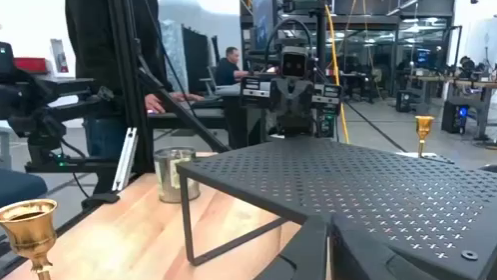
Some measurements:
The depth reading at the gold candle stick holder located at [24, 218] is 204 mm.
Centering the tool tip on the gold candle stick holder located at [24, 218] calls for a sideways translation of 184 mm left.
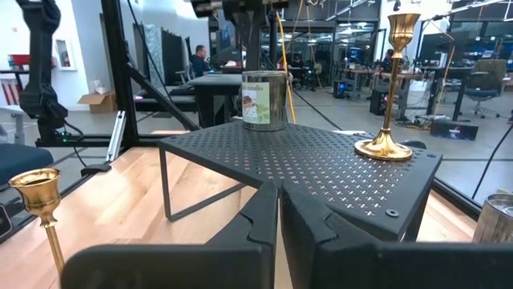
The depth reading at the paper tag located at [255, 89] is 403 mm.
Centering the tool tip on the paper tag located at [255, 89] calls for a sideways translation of 10 mm left.
